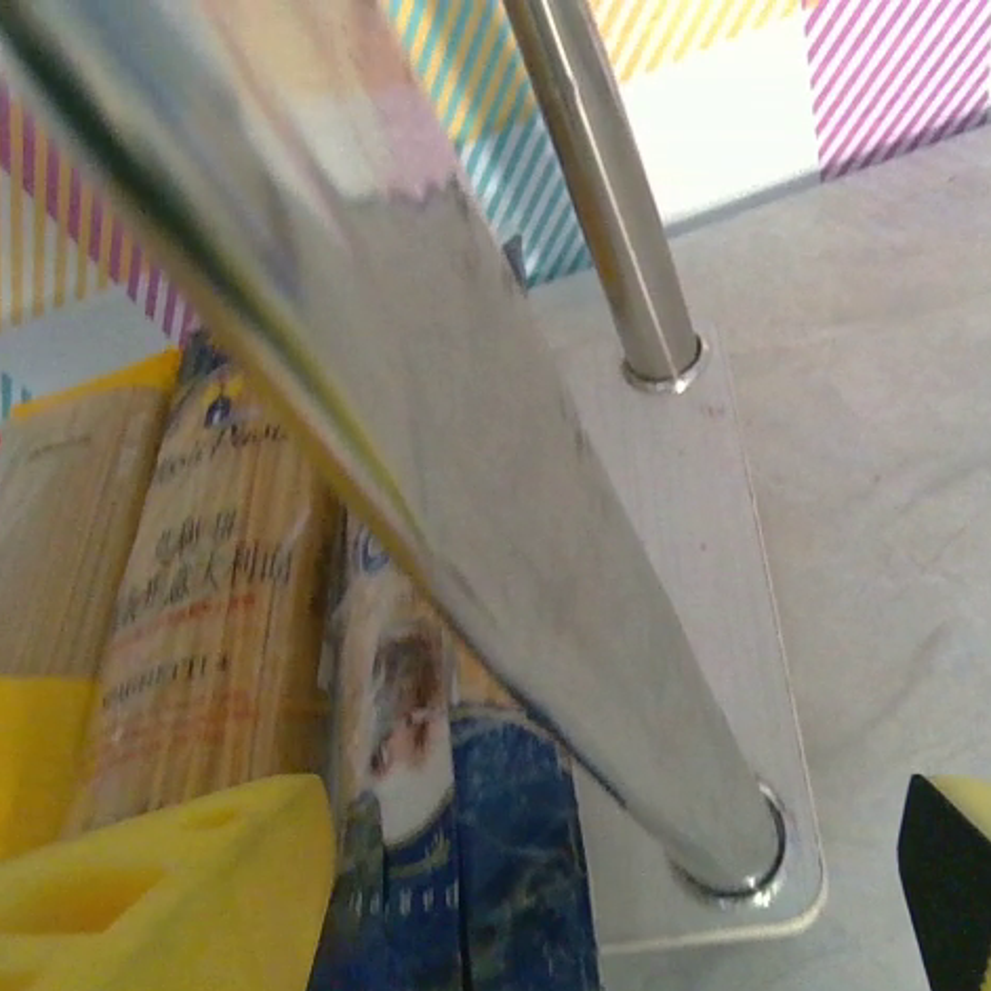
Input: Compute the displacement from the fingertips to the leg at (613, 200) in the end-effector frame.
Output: Left: 0.1 centimetres, up: 4.8 centimetres, forward: 16.9 centimetres.
